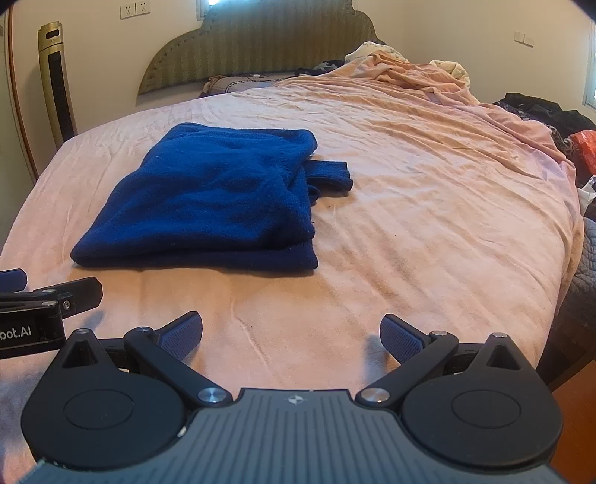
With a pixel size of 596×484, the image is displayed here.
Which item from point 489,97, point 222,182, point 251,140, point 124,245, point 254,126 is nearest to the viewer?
point 124,245

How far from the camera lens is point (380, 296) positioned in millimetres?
179

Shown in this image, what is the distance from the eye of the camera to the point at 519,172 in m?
0.371

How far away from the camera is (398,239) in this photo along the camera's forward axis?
22.3 cm

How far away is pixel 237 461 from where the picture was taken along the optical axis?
38 mm

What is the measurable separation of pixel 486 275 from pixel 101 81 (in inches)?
68.42

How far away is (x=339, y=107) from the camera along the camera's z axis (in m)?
0.583

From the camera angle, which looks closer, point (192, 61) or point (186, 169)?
point (186, 169)

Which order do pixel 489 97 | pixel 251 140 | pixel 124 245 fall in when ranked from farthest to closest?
pixel 489 97 → pixel 251 140 → pixel 124 245

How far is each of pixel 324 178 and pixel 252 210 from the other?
3.75 inches

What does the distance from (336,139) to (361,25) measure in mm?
2031

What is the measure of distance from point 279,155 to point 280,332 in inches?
7.71

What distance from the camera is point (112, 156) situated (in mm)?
372

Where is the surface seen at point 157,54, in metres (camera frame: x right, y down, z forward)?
(-0.755, -1.070, 1.095)

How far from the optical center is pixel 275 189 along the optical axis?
0.695 feet

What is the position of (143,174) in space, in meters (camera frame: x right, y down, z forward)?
(-0.148, -0.074, 0.234)

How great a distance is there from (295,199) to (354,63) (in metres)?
1.055

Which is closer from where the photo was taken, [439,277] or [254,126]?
[439,277]

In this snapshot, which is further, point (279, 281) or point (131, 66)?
point (131, 66)

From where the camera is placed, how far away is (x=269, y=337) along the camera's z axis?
154mm

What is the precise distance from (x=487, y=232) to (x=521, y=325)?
117mm

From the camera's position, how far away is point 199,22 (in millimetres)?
1117

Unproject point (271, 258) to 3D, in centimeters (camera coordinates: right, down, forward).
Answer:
(-1.7, 0.5, 18.9)
